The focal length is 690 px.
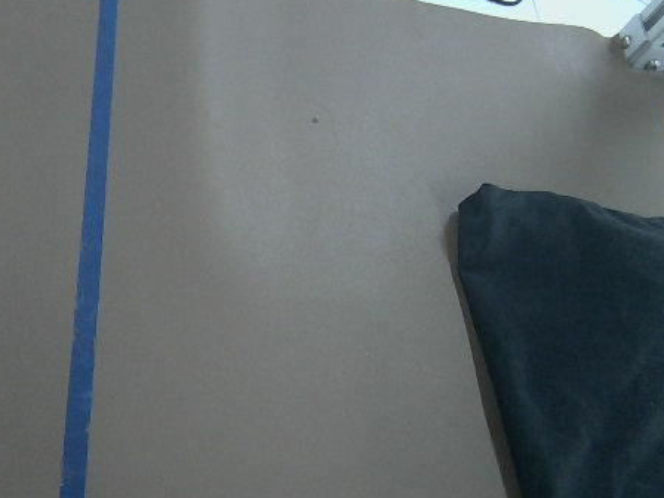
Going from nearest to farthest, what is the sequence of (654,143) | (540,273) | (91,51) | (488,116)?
(91,51)
(540,273)
(488,116)
(654,143)

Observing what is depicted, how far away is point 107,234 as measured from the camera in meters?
0.333

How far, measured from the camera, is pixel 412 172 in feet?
1.370

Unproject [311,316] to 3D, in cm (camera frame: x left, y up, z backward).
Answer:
(1.0, -3.4, -34.8)

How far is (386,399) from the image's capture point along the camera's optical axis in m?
0.340

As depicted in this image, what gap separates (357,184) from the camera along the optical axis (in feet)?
1.311

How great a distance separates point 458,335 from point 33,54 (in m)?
0.273

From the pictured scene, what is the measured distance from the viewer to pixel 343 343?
13.65 inches

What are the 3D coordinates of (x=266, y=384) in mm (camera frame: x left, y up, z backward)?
(31, -64, -323)

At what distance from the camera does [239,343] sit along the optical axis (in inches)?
12.93

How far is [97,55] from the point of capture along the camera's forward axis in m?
0.381

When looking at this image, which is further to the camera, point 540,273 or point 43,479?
point 540,273

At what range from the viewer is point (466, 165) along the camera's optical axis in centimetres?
43.5

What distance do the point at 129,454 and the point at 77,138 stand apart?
0.165m

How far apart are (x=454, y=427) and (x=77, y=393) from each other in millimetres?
182

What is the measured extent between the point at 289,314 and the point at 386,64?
19.4 cm

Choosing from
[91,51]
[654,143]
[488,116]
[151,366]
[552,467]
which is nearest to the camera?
[151,366]

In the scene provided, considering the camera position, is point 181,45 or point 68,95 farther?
point 181,45

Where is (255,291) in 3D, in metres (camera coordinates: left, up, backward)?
(0.038, -0.021, -0.345)

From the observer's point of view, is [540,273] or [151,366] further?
[540,273]

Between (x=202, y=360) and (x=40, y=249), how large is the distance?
92 mm

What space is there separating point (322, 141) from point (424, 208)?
0.233ft

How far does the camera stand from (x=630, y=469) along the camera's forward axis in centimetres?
36.3
